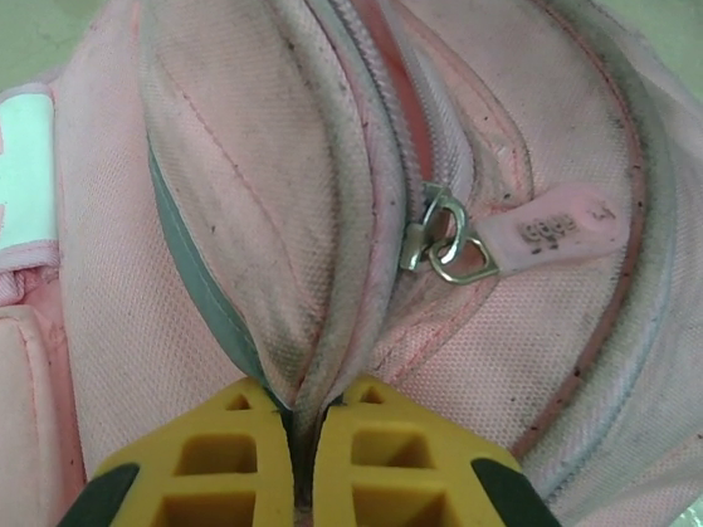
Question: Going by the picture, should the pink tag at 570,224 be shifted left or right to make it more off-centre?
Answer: right

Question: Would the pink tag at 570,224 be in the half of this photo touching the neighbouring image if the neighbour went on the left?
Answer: no

